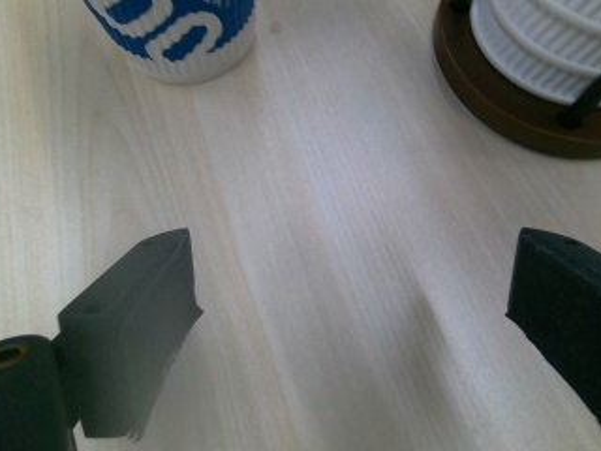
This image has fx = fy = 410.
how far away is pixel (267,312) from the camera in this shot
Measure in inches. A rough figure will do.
About 5 in.
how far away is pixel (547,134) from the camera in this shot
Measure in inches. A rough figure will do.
About 6 in.
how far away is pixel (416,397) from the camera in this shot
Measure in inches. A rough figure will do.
About 5 in.
